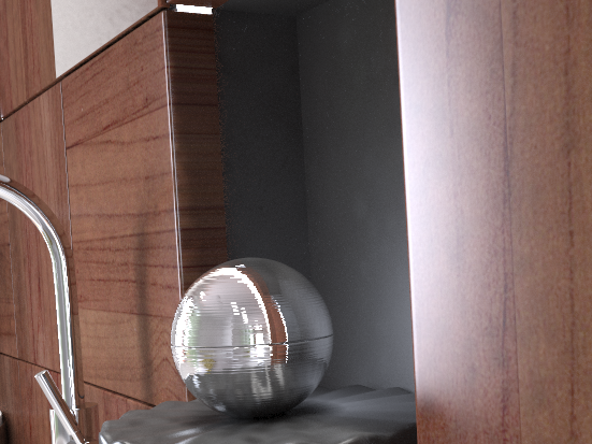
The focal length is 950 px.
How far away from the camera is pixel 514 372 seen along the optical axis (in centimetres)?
40

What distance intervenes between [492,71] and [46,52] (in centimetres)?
77

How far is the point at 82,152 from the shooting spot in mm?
980

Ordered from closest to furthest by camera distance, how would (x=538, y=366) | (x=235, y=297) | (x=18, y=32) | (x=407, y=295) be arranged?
(x=538, y=366) → (x=235, y=297) → (x=407, y=295) → (x=18, y=32)

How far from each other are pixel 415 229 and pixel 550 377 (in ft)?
0.37

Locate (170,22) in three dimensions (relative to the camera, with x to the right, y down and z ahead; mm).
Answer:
(-96, -153, 760)

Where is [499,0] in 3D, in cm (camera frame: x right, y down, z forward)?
(9, -9, 40)

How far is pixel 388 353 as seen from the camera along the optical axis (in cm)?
70

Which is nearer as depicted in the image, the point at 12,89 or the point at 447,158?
the point at 447,158

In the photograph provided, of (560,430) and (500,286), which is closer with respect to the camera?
(560,430)

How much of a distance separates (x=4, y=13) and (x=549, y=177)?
1.03 meters

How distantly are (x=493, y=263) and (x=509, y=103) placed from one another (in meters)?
0.07

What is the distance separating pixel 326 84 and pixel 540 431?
1.45 feet

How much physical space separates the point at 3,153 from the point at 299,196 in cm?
65

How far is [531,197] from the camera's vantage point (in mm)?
386

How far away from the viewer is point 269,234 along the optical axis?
793mm

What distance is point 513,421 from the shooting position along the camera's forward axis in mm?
399

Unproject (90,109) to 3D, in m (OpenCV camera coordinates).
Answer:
(-0.19, -0.11, 0.95)

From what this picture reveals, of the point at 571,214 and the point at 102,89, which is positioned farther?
the point at 102,89

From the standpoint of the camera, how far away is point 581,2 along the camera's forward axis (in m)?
0.36

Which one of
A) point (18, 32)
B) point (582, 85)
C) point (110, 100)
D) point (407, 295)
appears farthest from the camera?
point (18, 32)

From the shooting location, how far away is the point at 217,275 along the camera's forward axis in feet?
1.94

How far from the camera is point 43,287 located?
1158mm
